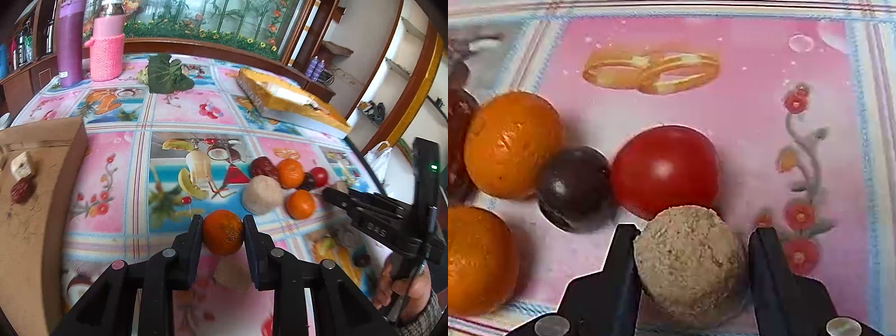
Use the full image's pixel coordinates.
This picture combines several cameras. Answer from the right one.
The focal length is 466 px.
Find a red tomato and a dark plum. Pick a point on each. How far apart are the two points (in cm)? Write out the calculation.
Red tomato: pixel (666, 173), depth ≈ 12.3 cm
Dark plum: pixel (575, 188), depth ≈ 12.7 cm
Gap across the image ≈ 2.6 cm
Depth gap = 12.7 - 12.3 = 0.4 cm
Distance = √(gap across the image² + depth gap²) = √(2.6² + 0.4²) = 2.6 cm
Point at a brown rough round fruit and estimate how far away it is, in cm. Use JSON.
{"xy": [691, 263], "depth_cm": 10.2}
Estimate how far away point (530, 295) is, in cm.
12.8
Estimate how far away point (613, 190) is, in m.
0.13
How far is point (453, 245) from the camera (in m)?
0.11
